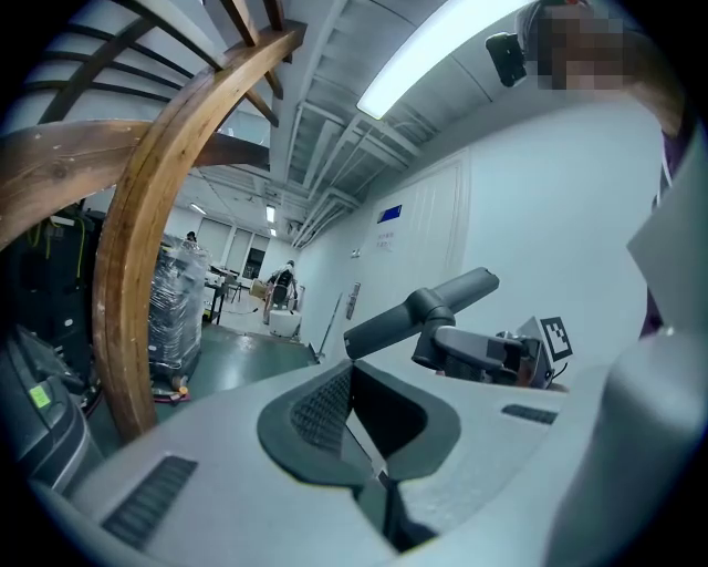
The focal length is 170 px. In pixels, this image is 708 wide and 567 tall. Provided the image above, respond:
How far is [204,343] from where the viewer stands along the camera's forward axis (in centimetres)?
145.2

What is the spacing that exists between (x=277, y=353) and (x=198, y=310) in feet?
4.101

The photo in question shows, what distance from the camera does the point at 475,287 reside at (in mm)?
227

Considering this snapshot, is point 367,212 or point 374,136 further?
point 367,212

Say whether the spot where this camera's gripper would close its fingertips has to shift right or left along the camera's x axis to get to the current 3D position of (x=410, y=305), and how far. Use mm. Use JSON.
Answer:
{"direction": "right", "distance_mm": 76}

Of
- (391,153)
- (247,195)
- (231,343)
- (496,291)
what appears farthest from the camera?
(247,195)

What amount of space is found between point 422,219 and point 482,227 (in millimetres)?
428

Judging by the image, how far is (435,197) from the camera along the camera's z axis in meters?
0.964

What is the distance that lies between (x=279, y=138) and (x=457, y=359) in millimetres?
2102

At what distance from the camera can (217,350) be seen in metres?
1.475

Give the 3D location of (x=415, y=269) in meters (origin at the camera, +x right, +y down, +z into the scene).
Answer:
(0.378, -0.076, 0.981)

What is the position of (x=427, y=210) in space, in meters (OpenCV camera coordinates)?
(0.489, -0.470, 1.001)

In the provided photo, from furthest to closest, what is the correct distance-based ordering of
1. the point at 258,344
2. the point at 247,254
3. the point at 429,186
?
1. the point at 247,254
2. the point at 258,344
3. the point at 429,186

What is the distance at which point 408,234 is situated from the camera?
1.107 metres

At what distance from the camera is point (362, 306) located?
137.1 cm

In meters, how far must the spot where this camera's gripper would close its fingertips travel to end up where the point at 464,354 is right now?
0.112

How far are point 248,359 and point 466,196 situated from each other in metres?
2.403

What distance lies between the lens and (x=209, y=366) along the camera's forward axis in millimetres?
1181

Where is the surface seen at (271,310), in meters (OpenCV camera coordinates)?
(-1.713, 0.598, 3.280)

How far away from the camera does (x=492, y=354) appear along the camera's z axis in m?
0.132

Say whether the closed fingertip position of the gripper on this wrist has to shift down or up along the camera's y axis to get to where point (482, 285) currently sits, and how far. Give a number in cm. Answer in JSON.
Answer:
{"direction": "up", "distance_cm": 4.9}

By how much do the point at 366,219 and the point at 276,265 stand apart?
4.163 m

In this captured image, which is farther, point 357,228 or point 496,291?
point 357,228

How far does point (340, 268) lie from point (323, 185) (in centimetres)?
128.2

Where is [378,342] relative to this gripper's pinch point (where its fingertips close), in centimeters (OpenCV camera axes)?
(3.0, 3.7, 12.9)

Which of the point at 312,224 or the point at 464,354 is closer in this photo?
the point at 464,354

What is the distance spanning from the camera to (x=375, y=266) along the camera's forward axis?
4.452 feet
